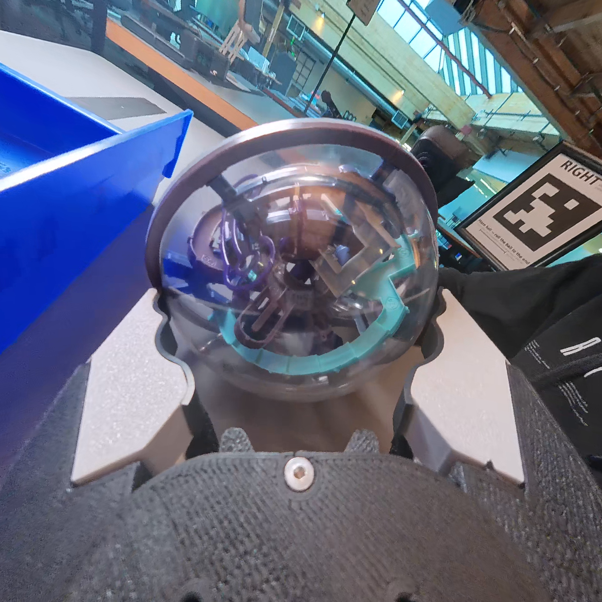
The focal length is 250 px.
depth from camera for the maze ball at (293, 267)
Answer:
Approximately 108 millimetres
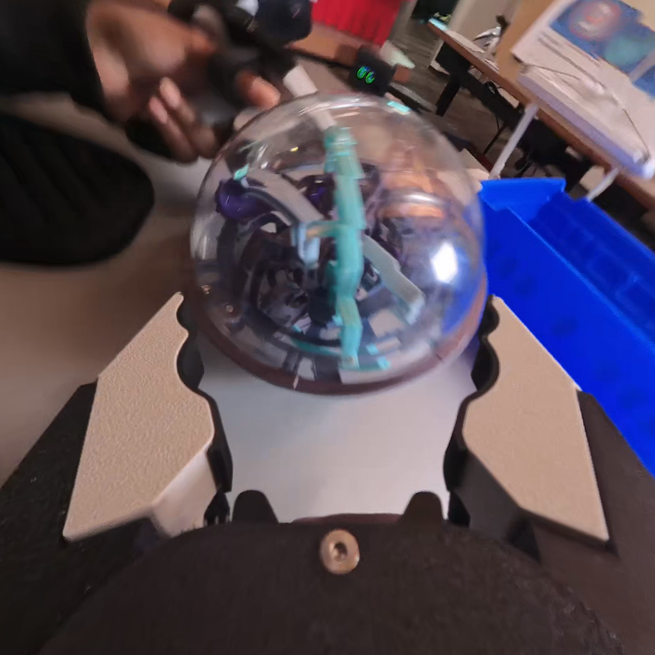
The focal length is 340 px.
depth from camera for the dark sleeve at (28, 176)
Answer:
Approximately 218 millimetres
